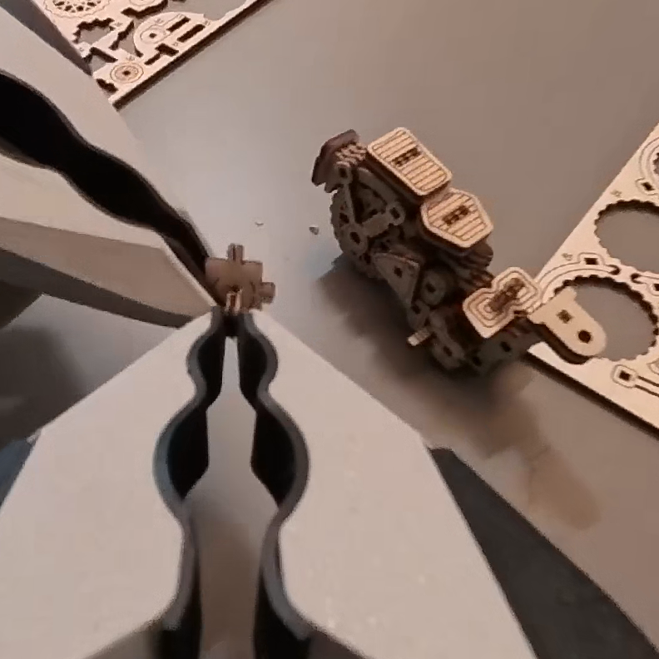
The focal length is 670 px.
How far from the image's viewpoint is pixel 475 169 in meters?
0.273

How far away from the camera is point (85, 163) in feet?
0.488

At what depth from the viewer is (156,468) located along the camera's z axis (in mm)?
86

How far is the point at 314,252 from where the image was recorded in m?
0.244

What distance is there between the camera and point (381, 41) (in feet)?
1.040

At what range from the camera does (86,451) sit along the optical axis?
88mm

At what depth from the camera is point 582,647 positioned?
7.0 centimetres

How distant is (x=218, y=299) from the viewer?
0.157m

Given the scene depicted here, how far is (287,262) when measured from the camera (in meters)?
0.240

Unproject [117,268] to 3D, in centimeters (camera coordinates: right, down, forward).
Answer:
(-4.6, -1.3, 13.9)
